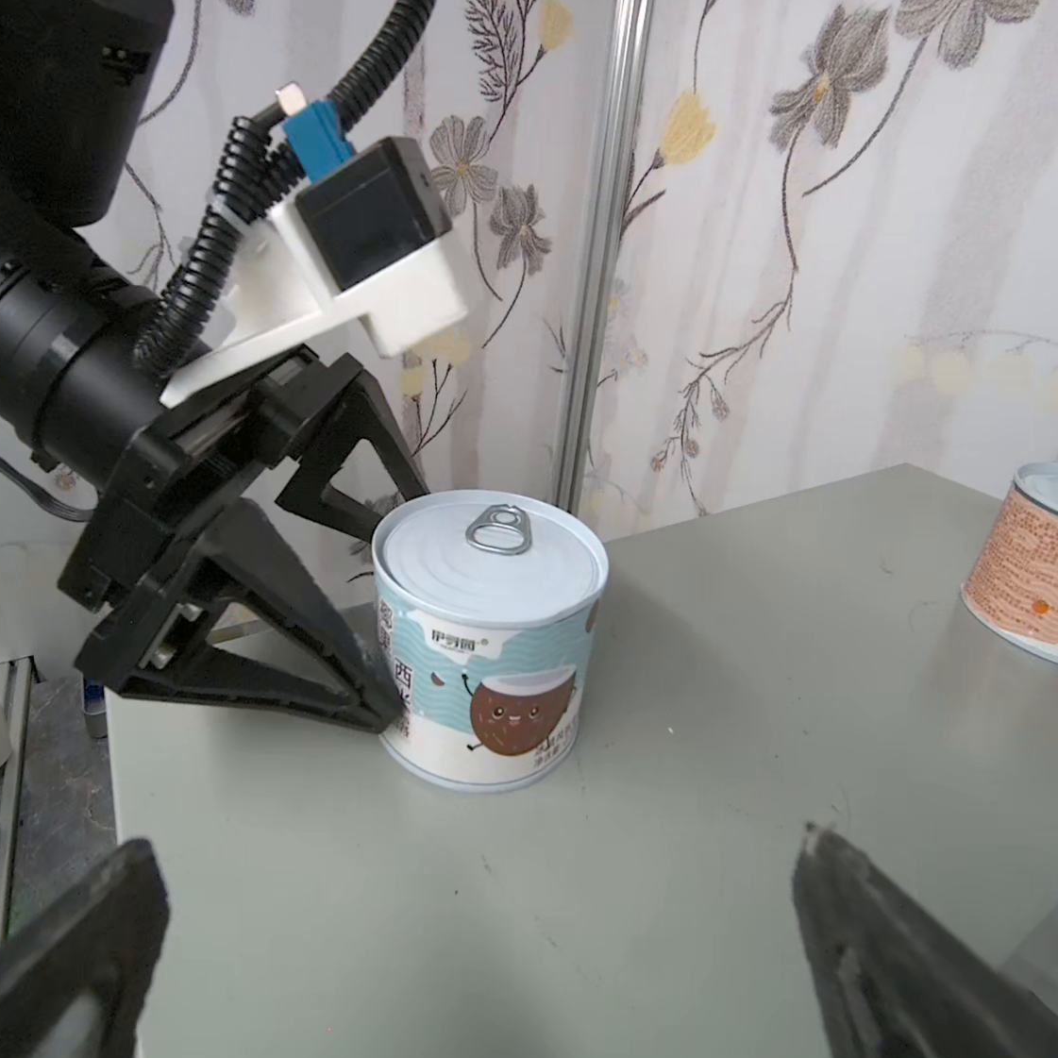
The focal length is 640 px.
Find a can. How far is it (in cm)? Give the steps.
Pixel: (488, 567)
Endpoints: (380, 644), (592, 635)
Apparent size = sqrt((592 - 380)**2 + (644 - 635)**2) = 212 px
Actual size ~ 6.4 cm
Depth = focal length * actual size / apparent size = 640 * 6.4 / 212 = 19.3 cm
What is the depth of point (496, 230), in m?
0.799
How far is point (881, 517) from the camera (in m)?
0.397
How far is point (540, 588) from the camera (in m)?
0.190
